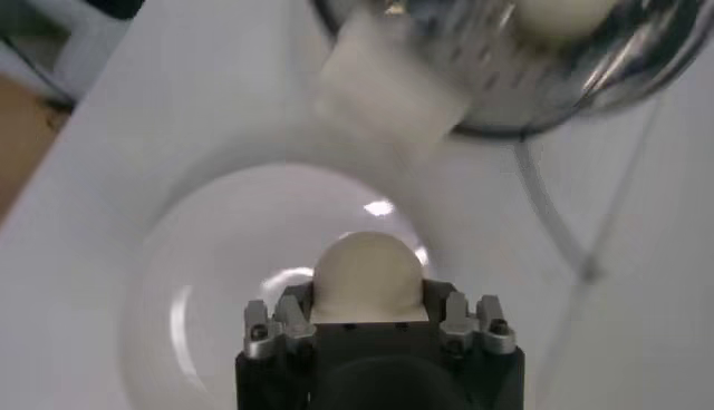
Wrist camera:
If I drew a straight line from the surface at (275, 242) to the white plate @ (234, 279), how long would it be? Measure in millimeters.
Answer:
I get 54 mm.
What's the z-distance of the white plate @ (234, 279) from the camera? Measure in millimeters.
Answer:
Around 372 mm.
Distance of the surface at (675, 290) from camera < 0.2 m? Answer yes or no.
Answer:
no
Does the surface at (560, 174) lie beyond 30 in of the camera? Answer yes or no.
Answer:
no
